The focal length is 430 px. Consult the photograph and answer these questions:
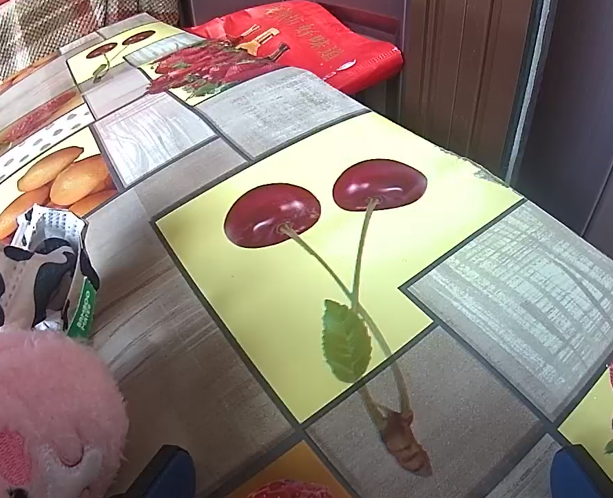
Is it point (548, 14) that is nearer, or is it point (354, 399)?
point (354, 399)

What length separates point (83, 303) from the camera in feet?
0.44

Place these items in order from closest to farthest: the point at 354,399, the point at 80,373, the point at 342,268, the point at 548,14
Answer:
the point at 80,373 < the point at 354,399 < the point at 342,268 < the point at 548,14

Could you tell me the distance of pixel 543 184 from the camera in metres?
0.41

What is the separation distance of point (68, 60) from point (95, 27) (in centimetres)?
18.4

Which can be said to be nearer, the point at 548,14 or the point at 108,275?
the point at 108,275

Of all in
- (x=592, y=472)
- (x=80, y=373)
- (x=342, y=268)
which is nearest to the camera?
(x=592, y=472)

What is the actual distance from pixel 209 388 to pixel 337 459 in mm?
46

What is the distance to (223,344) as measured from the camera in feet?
0.44

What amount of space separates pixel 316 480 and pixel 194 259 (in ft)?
0.32

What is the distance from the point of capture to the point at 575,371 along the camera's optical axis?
0.11m

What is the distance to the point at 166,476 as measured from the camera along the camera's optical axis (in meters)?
0.09

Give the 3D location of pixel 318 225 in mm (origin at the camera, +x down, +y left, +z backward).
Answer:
(-9, -5, -165)

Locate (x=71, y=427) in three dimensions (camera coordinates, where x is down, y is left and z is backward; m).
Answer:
(0.038, 0.057, -0.082)

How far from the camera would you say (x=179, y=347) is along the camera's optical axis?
0.14 metres

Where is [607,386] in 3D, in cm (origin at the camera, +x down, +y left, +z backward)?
(3.8, -9.0, -10.0)

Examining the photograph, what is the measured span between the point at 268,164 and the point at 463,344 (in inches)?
4.87

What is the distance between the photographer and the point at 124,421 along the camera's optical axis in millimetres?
101

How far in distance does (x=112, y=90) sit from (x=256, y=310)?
0.930ft

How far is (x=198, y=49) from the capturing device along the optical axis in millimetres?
348

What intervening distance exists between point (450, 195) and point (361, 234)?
0.138ft

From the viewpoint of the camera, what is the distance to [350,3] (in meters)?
0.57

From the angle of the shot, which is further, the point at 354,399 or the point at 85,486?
the point at 354,399
